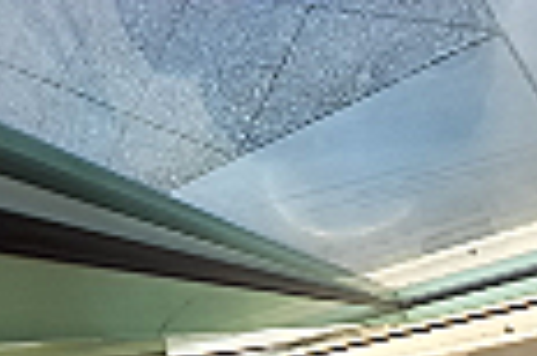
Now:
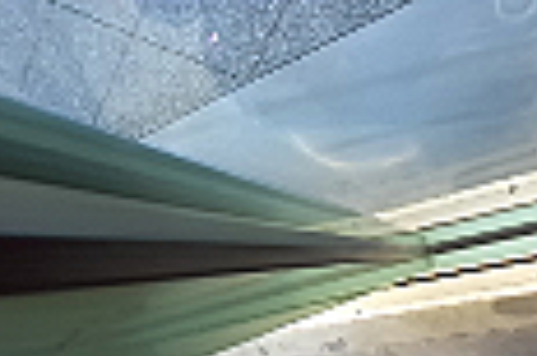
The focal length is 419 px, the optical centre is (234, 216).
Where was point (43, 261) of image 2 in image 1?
moved
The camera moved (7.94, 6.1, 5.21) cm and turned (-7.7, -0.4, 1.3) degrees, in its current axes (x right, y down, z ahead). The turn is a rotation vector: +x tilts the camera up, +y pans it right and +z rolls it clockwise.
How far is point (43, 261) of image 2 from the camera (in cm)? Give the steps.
Same point in image 1: it moved, so can't triangulate
Depth ≈ 13.8 cm
